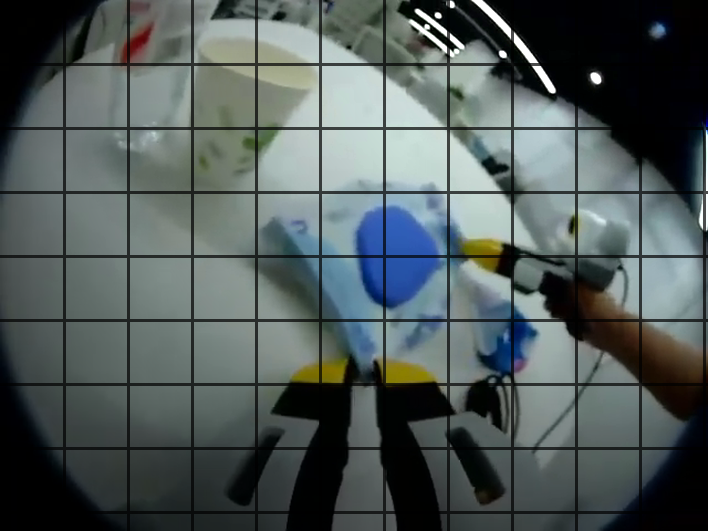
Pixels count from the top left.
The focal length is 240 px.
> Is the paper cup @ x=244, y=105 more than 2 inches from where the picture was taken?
Yes.
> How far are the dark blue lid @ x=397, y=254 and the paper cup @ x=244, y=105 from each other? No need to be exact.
6 inches.
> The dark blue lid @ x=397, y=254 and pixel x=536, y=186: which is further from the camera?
Pixel x=536, y=186.
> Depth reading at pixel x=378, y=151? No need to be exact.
11 inches.
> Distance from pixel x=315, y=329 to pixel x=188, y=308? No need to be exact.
3 inches.
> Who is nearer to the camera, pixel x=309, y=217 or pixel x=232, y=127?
Pixel x=232, y=127.
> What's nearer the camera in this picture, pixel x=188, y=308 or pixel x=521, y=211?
Pixel x=188, y=308.
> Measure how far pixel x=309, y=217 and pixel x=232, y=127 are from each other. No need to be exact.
3 inches.
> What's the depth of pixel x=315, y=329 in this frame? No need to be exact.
5 inches.
